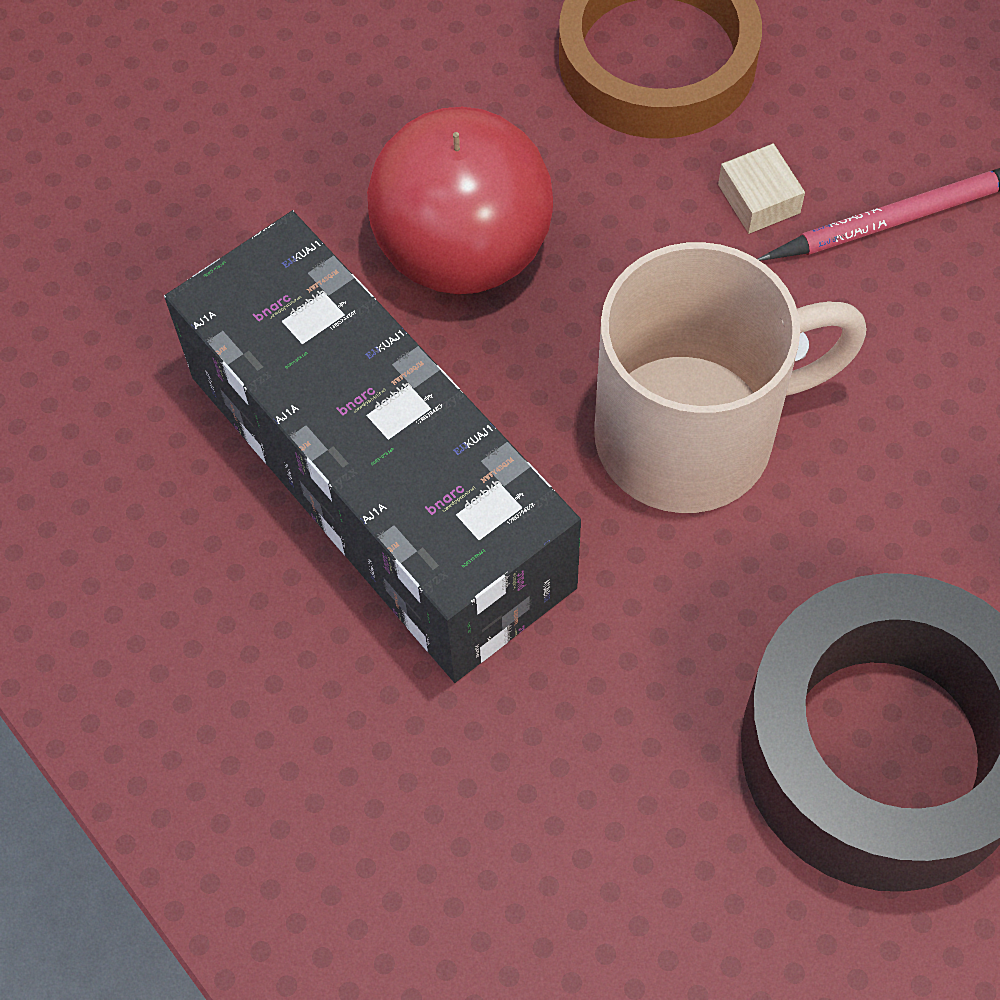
Nearer to camera: the block at (761, 188), or the box at (377, 444)? Answer in a sentence.

In this photo, of the block at (761, 188) and the box at (377, 444), the one closer to the camera is the box.

what is distance of the mug at (703, 356) to the camera
Round it. Answer in a sentence.

From the viewpoint of this photo, the mug at (703, 356) is 80 cm away.

Tell me which of the surface at (681, 106) and the surface at (952, 651) sits nearer to the lens. Answer in a sentence.

Between the surface at (681, 106) and the surface at (952, 651), the one closer to the camera is the surface at (952, 651).

Give me the depth of the surface at (615, 411). Round it. Answer in a sentence.

Looking through the camera, the surface at (615, 411) is about 73 cm away.

How far back from the lens is the surface at (433, 211)? Round it. Answer in a sentence.

The z-distance from the camera to the surface at (433, 211) is 77 cm.

What's the distance to the surface at (570, 343) from the camera position? Round it. Answer in a sentence.

The z-distance from the camera to the surface at (570, 343) is 81 cm.

The block at (761, 188) and the surface at (952, 651): distance? Round it. Answer in a sentence.

Measured in 3D, the distance from the block at (761, 188) to the surface at (952, 651) is 24 cm.

